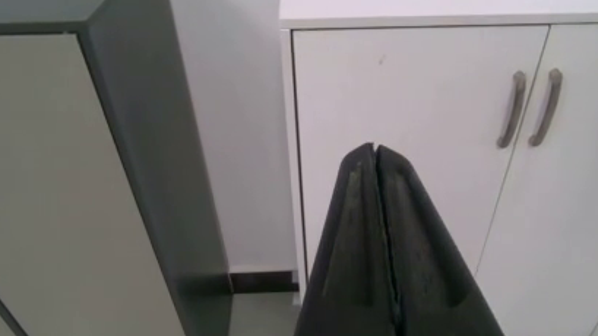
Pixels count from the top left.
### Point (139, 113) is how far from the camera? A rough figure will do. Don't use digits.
Fifty-six centimetres.

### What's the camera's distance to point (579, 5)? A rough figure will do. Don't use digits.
Forty-three centimetres.

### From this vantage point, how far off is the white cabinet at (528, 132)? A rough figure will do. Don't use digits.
Fifty centimetres.

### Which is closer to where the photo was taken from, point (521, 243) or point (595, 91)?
Point (595, 91).

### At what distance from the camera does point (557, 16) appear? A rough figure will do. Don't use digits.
Forty-two centimetres.

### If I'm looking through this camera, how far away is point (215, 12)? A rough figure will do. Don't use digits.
Sixty-eight centimetres.

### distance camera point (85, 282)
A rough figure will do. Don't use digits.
Sixty-five centimetres.

